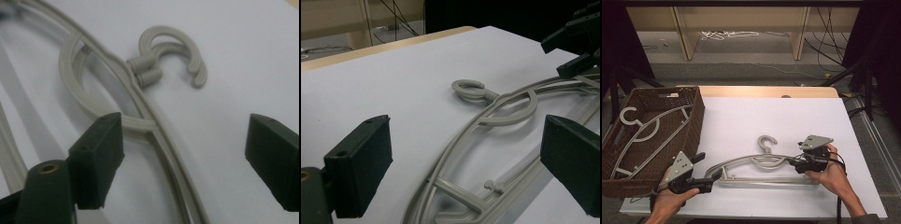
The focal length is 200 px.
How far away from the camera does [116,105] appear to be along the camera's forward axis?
18.4cm

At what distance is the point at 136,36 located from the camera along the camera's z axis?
0.23 m

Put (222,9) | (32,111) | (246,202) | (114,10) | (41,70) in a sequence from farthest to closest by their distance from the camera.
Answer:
(222,9), (114,10), (41,70), (32,111), (246,202)

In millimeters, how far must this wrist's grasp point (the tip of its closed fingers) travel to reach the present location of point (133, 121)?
47

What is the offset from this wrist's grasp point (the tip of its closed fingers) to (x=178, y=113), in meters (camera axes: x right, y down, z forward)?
(0.009, -0.007, 0.073)

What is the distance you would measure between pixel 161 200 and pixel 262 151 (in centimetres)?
8.6

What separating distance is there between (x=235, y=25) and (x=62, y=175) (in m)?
0.28

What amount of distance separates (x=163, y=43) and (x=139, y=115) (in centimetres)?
8.7

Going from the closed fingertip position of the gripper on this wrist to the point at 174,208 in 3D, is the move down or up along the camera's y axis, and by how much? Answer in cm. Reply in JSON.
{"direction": "down", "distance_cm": 6.0}

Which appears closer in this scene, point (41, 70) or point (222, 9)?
point (41, 70)

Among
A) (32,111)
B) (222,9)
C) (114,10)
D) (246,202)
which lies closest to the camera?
(246,202)

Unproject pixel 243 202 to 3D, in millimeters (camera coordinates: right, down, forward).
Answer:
(71, 69, 148)

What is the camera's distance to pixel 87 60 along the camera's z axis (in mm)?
206

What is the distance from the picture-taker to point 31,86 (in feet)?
0.61

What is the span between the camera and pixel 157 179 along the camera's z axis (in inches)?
6.01

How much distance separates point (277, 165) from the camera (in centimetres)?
7.5

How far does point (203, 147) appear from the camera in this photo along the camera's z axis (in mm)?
169

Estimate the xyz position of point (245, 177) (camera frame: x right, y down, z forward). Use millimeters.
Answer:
(78, 54, 158)

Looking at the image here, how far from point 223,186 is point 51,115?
15.1 centimetres

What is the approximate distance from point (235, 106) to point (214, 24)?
0.12m

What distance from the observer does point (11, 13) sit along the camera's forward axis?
0.23 metres

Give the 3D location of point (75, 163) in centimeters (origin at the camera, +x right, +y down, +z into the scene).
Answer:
(-2.4, 1.7, 6.8)

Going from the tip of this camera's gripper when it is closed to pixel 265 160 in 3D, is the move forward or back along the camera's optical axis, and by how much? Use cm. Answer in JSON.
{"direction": "back", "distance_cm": 2.9}

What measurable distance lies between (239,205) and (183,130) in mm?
73

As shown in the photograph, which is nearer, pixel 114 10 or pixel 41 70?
pixel 41 70

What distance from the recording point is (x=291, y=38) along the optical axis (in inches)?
10.11
